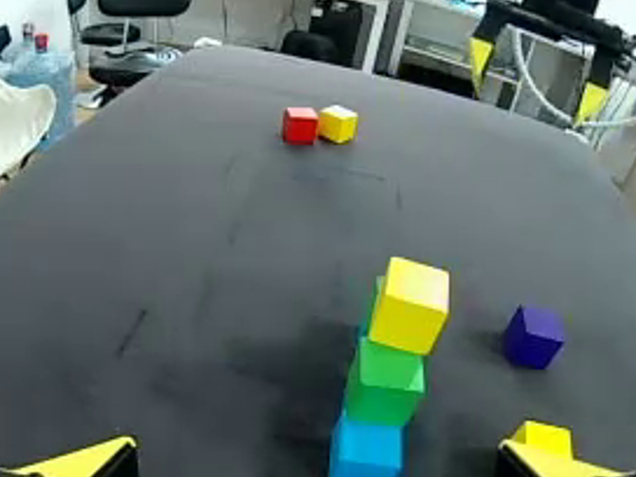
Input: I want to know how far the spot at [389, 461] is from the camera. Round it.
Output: ~0.21 meters.
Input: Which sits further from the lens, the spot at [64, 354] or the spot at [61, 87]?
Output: The spot at [61, 87].
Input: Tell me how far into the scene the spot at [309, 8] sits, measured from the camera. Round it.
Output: ~2.65 meters.
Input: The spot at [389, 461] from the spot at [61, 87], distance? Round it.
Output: ~1.96 meters.
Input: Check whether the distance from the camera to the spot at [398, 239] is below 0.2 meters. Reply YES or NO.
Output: NO.
